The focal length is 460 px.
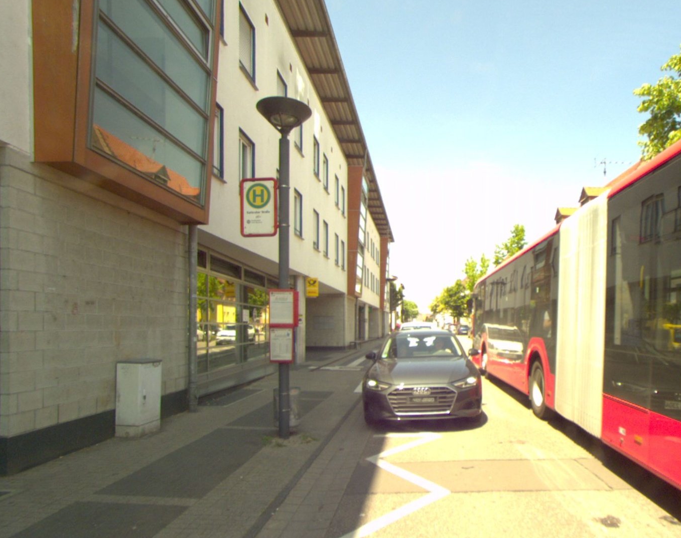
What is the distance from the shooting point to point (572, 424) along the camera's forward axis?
496 centimetres

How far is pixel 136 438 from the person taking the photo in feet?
20.2

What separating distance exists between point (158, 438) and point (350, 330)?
1885 cm

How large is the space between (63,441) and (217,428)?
7.14ft

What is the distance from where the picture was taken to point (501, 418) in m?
7.27

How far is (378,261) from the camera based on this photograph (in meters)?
42.6

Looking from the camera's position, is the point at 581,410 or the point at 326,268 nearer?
the point at 581,410

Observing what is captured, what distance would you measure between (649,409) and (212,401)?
314 inches

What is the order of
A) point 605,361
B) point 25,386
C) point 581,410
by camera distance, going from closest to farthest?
point 605,361, point 581,410, point 25,386

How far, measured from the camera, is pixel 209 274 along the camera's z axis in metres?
12.5

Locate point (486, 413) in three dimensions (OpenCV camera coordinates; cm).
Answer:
(268, 261, 772)

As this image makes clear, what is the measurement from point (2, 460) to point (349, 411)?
517cm

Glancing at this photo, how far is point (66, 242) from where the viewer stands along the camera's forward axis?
5797mm

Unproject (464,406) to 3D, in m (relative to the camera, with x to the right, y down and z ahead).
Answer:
(1.80, 1.94, 6.09)

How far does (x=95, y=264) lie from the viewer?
20.3 ft

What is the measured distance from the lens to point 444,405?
19.5 feet

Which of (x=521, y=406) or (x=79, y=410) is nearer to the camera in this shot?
(x=79, y=410)

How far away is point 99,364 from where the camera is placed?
6118 millimetres

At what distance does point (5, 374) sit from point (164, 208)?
2.89 m

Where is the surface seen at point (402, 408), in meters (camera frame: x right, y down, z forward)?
(0.92, 1.97, 6.21)

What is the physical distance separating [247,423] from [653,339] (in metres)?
6.21

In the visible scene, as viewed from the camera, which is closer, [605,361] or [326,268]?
[605,361]

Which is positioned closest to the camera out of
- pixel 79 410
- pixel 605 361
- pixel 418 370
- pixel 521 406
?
pixel 605 361
